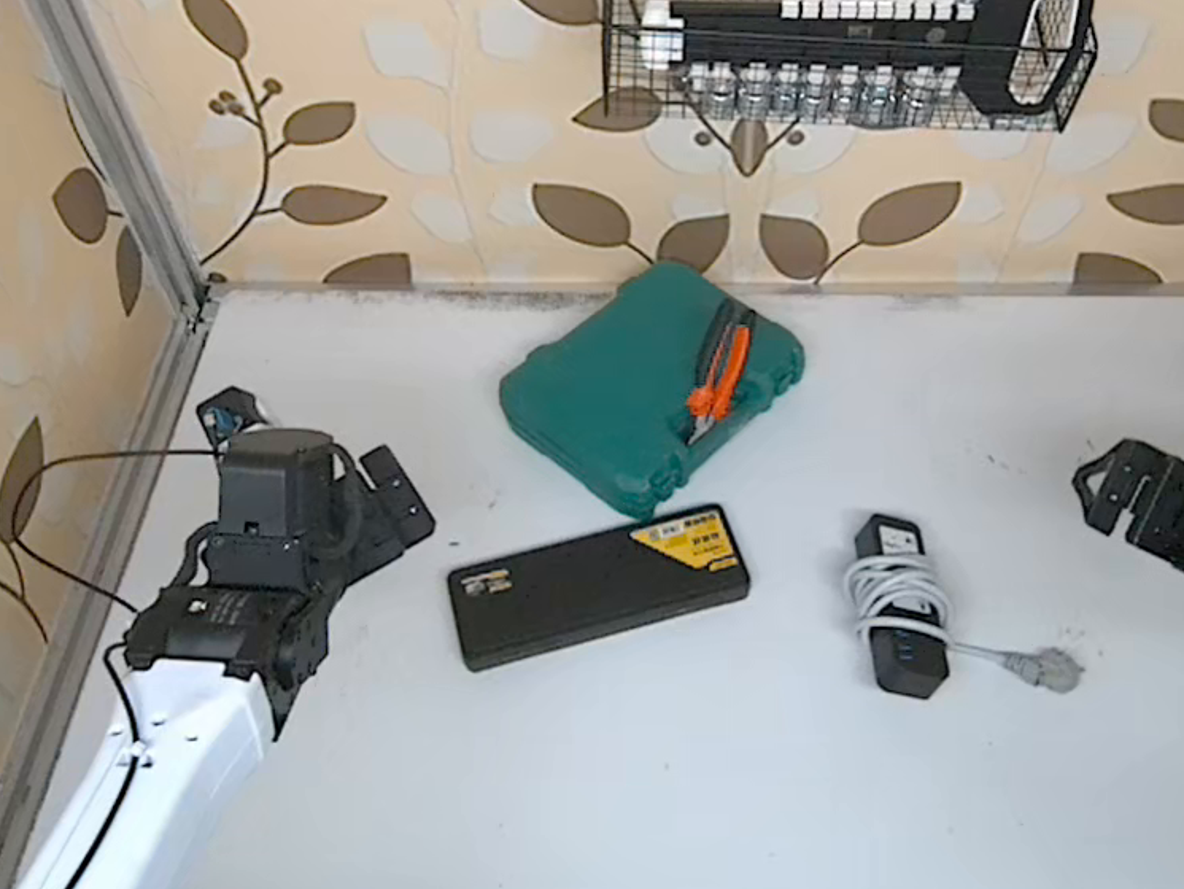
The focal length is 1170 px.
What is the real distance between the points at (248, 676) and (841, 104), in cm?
59.6
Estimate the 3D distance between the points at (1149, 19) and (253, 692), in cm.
89.9
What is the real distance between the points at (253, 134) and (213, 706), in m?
0.745
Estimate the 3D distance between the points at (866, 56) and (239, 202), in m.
0.677
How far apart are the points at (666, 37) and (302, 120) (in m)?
0.444
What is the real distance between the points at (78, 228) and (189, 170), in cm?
12.5
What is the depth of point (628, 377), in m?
1.091
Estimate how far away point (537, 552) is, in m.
1.014
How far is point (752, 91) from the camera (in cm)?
88.8
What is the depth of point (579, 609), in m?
0.969
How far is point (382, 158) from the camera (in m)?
1.140
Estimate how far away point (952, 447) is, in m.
1.118
